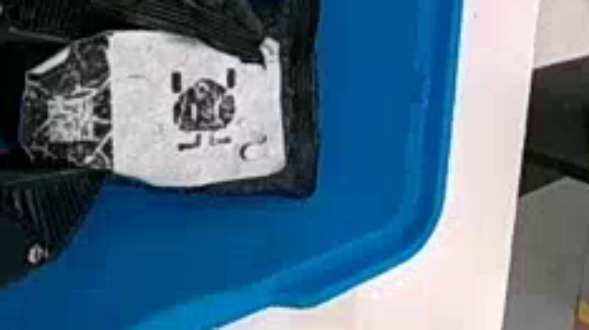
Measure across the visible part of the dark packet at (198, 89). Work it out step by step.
True size ≈ 10.7 cm
Endpoints: (24, 87), (316, 92)
Size in the image = √((316 − 24)² + (92 − 87)²) = 292 px
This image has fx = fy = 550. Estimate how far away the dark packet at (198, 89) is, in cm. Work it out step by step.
Distance from the camera = focal length × true size ÷ size in the image = 550 × 10.7 ÷ 292 = 20.2 cm
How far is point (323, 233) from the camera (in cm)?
22.2
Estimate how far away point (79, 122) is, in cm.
17.3
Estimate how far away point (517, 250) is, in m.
1.941
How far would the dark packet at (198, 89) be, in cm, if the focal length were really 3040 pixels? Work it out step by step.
Distance from the camera = focal length × true size ÷ size in the image = 3040 × 10.7 ÷ 292 = 111.4 cm
